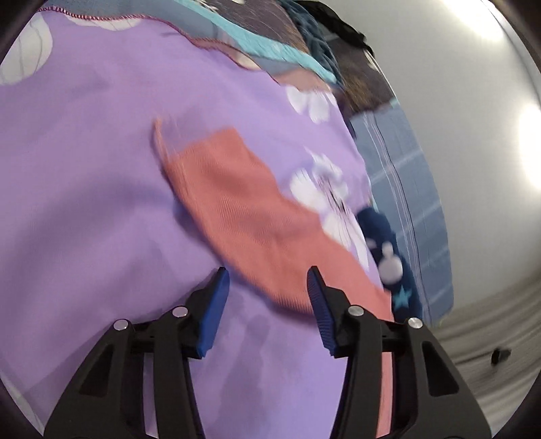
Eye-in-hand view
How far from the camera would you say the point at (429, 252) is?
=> Roughly 35.7 inches from the viewpoint.
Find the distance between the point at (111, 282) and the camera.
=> I'd say 2.5 inches.
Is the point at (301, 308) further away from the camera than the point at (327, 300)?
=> Yep.
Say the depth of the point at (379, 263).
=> Looks like 16.6 inches.
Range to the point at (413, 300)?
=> Around 14.8 inches.
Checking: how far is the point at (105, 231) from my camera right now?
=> I'd estimate 2.7 inches.
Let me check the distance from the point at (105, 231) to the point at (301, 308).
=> They're about 5.0 inches apart.
